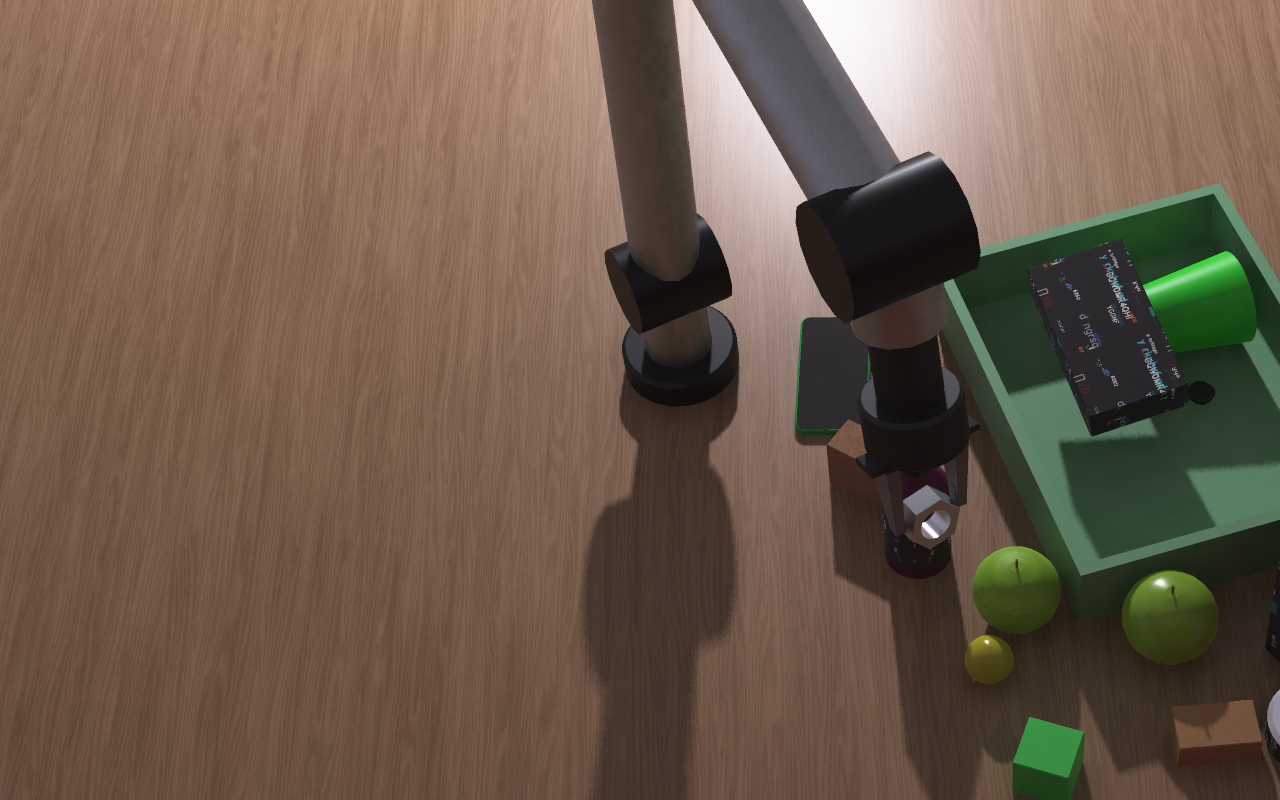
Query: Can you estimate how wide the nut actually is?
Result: about 0.04 m
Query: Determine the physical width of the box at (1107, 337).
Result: about 0.10 m
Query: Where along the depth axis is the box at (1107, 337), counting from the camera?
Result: about 2.19 m
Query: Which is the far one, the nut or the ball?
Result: the ball
